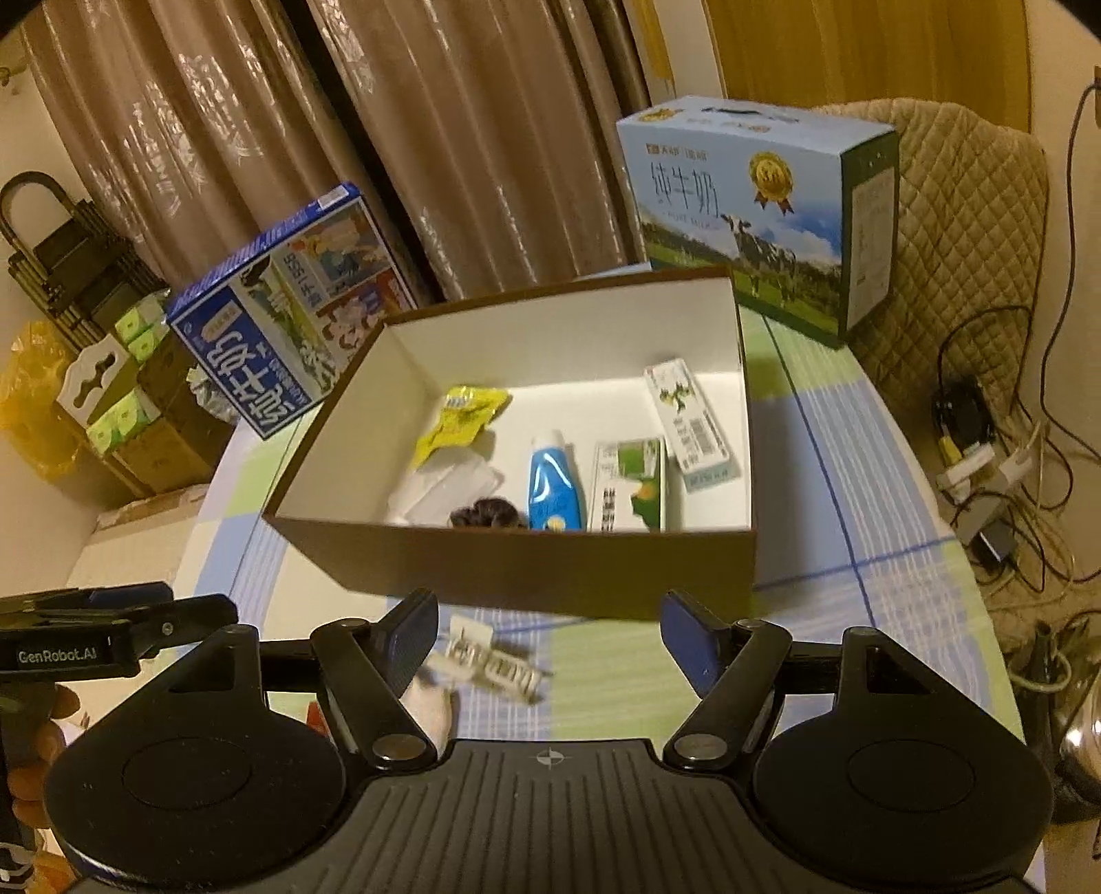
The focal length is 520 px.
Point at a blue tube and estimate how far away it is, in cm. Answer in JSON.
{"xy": [552, 485], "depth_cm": 41.5}
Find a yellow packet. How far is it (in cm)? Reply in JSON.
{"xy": [462, 417], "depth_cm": 50.4}
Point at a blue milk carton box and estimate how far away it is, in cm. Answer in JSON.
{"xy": [290, 310], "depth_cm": 54.2}
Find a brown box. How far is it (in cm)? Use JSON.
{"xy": [524, 571], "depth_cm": 30.8}
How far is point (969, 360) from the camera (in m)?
0.596
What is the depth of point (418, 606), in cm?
11.9
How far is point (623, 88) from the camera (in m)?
1.041
